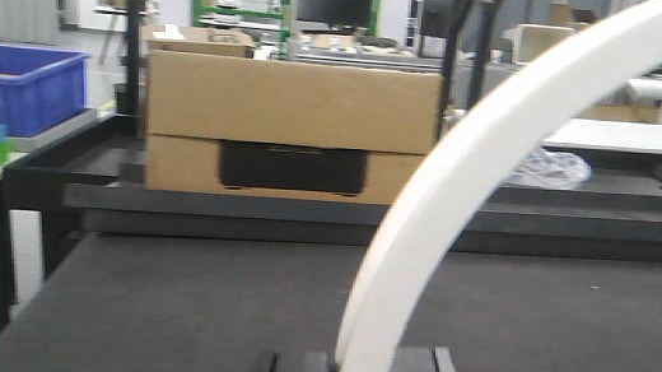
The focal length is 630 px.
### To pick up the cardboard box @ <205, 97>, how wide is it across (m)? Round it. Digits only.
0.13

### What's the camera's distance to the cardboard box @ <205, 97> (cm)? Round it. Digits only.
98

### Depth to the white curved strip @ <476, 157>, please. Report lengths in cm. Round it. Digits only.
9

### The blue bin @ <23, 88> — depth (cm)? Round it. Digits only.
152

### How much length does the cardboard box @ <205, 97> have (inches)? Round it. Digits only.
18

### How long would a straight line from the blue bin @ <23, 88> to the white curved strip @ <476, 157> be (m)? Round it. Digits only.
1.65

